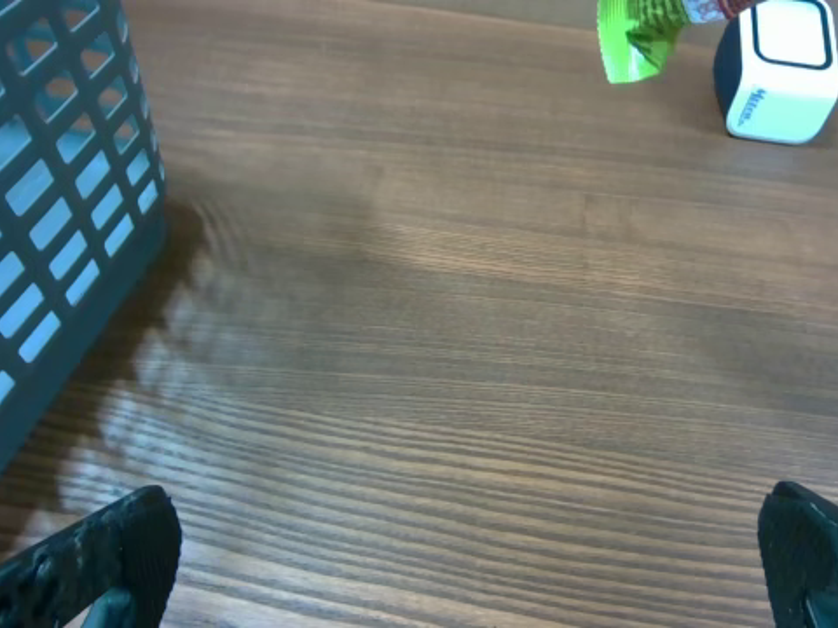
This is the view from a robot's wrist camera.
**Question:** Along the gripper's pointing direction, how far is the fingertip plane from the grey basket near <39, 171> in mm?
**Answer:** 177

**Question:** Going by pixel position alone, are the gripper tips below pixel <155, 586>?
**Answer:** no

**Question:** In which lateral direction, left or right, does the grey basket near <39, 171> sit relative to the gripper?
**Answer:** left

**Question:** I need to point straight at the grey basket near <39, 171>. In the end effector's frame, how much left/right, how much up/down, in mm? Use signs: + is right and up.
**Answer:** (-190, 20)

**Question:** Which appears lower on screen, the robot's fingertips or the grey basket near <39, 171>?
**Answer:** the robot's fingertips

